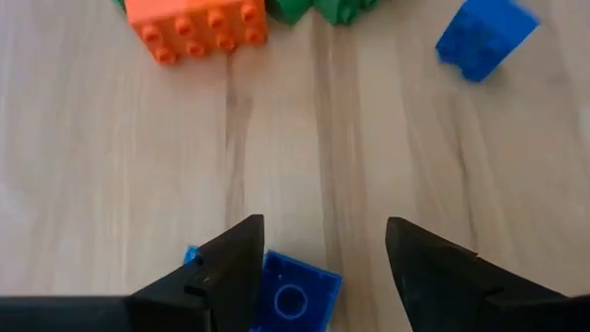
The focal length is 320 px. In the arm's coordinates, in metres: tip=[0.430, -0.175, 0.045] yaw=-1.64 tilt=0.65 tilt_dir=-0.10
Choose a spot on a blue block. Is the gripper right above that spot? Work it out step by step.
Blue block: at (294, 315)
Spot straight below the gripper: (316, 249)
Offset right in the image ≈ -0.010 m
Offset up in the image ≈ -0.027 m
Image right, in the arm's axes = (cos(yaw), sin(yaw)) = (cos(-1.64), sin(-1.64)) = (-0.069, -0.998)
Image up, in the arm's axes = (-sin(yaw), cos(yaw)) = (0.998, -0.069)
Move = offset right × image right + offset up × image up = -0.010 × (-0.069, -0.998) + (-0.027) × (0.998, -0.069) = (-0.026, 0.012) m
Goal = tip + move = (0.430, -0.175) + (-0.026, 0.012) = (0.404, -0.163) m
Distance to move = √((-0.026)² + 0.012²) = 0.029 m
Lined up (within 0.02 m)? 0.029 ≥ 0.02, so no
